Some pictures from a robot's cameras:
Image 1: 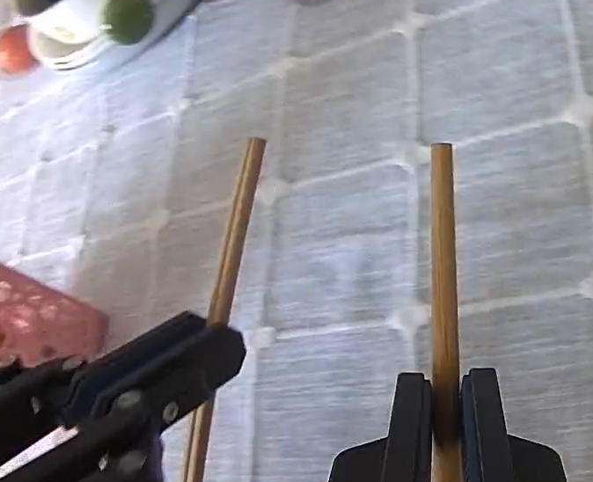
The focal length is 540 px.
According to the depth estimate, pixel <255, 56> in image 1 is three hundred forty-six millimetres from the camera.
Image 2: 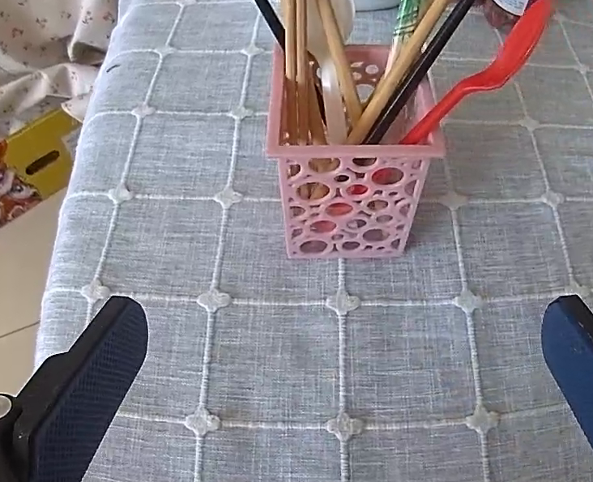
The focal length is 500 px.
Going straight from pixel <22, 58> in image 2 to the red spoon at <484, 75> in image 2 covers five hundred seventy-five millimetres.
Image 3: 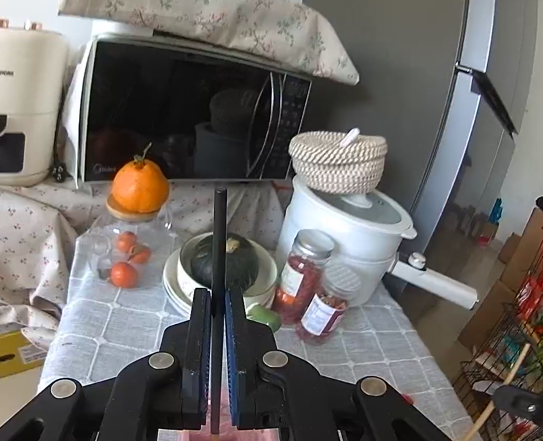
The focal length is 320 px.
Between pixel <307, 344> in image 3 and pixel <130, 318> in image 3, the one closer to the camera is pixel <130, 318> in image 3.
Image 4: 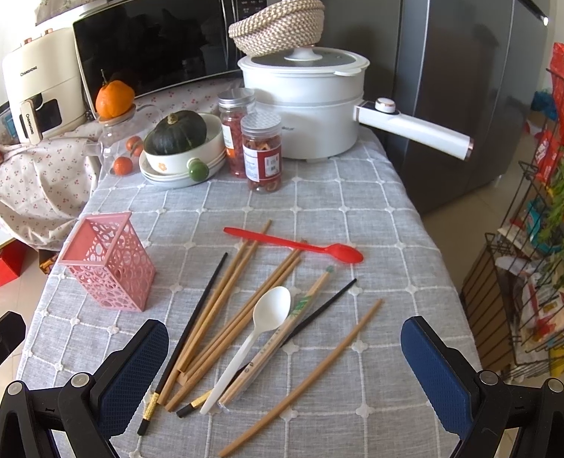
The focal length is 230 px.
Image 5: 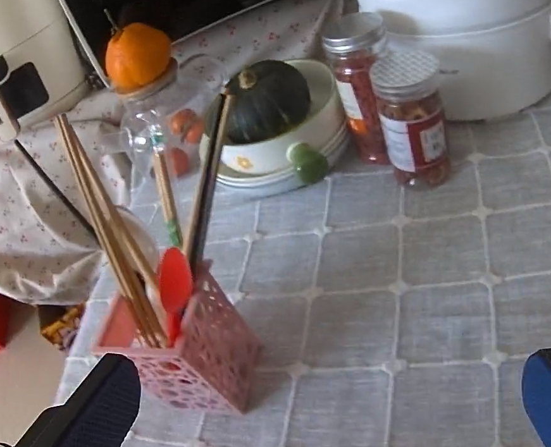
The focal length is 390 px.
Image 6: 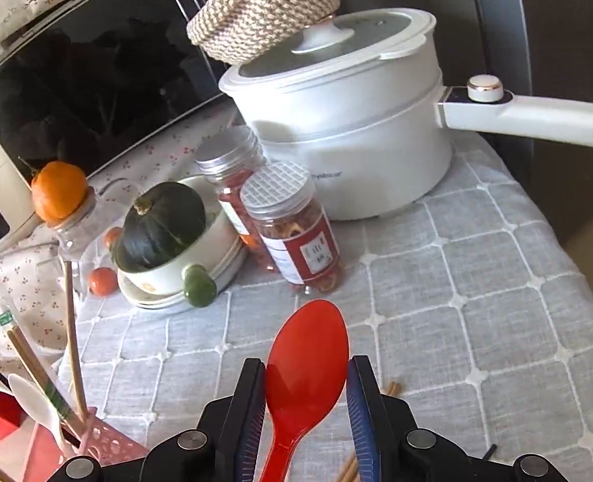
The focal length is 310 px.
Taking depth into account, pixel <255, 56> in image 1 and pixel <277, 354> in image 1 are one hundred sixty-nine millimetres apart.
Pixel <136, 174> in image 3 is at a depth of three hundred eighty-nine millimetres.
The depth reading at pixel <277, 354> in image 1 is two hundred sixty-six millimetres.
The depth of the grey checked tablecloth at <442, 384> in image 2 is two hundred fifty-one millimetres.
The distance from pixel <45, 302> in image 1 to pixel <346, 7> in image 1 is two hundred sixteen millimetres.
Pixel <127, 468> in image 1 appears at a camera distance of one hundred forty-six millimetres.
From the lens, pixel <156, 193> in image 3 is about four hundred five millimetres away.
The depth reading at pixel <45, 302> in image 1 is three hundred thirteen millimetres.
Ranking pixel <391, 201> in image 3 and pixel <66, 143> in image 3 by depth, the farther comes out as pixel <391, 201> in image 3.
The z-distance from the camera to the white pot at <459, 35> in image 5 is three hundred seventy-five millimetres.
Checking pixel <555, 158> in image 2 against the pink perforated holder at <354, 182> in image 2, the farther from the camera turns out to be pixel <555, 158> in image 2.
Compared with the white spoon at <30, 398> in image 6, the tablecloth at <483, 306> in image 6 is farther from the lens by sixty-seven millimetres.
